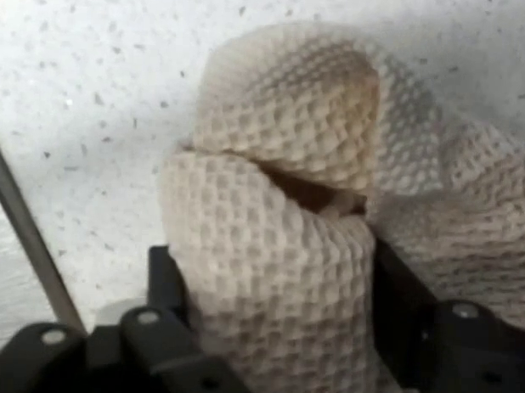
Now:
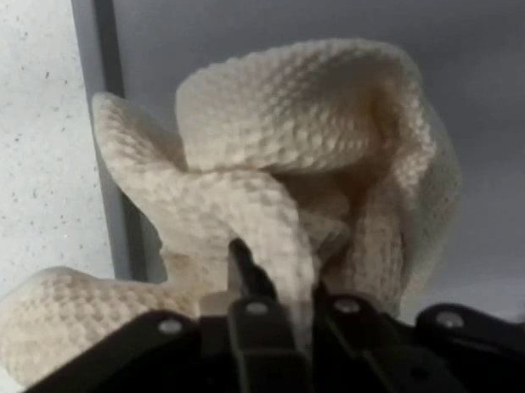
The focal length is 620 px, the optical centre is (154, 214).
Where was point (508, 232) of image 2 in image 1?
out of view
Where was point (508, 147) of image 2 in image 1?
out of view
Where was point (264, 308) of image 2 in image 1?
on the gripper
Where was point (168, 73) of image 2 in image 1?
out of view
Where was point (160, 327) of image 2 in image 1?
on the gripper
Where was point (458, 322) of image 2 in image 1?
on the gripper
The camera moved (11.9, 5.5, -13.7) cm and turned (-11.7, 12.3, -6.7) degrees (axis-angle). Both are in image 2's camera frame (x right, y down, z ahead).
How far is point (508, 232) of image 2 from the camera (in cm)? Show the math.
Match in image 1: out of view, so can't triangulate
Depth by eye ≈ 41.2 cm
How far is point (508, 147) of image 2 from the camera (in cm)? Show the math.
Match in image 1: out of view, so can't triangulate
Depth by eye ≈ 38.0 cm
